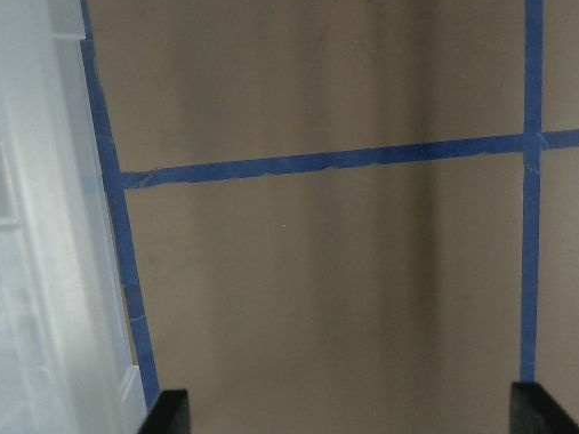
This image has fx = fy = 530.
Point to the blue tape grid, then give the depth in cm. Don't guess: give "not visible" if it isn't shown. x=327, y=160, 30.1 cm
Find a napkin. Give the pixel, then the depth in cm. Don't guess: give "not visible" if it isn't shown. not visible
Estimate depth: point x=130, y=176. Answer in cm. Approx. 30.4 cm
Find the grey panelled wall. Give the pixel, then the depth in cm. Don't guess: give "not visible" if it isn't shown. not visible
